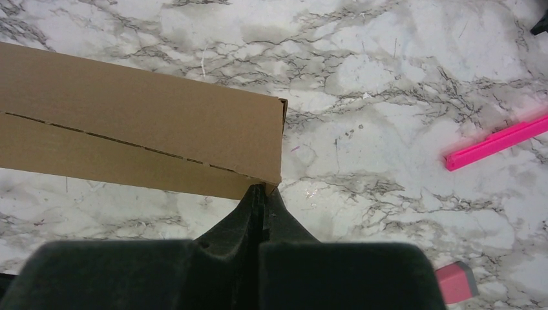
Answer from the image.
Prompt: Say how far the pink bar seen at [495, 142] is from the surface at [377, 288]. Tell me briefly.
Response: Roughly 399 mm.

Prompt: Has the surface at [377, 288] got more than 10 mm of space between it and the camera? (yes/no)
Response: yes

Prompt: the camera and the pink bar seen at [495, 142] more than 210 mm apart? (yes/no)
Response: yes

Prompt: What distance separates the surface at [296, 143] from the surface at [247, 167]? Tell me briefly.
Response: Close to 216 mm.

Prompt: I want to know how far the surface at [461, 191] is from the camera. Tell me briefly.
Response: The camera is 364 mm from the surface at [461, 191].

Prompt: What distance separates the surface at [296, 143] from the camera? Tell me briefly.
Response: 341 mm from the camera.

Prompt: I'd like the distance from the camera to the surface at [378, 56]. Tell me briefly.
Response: Looks like 328 mm.

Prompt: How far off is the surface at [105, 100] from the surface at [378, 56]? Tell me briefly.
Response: I'd say 294 mm.

